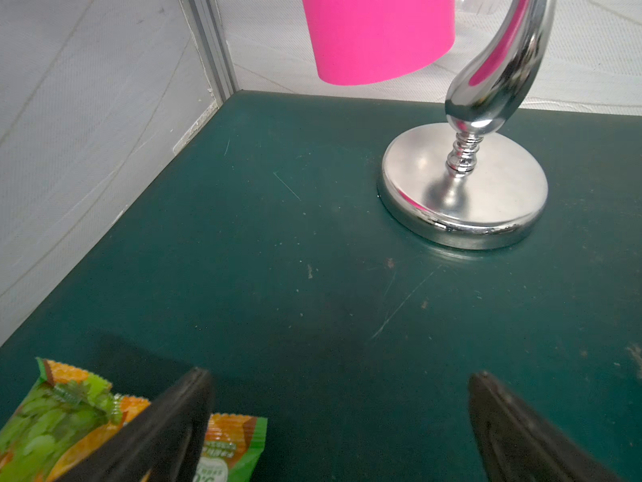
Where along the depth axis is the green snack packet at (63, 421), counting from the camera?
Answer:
About 13.6cm.
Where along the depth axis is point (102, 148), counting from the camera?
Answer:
About 29.0cm.
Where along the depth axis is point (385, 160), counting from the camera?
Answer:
About 24.4cm.
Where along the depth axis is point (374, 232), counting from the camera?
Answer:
About 22.1cm.
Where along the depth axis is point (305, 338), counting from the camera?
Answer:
About 17.6cm.
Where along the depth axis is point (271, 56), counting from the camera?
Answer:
About 38.2cm.
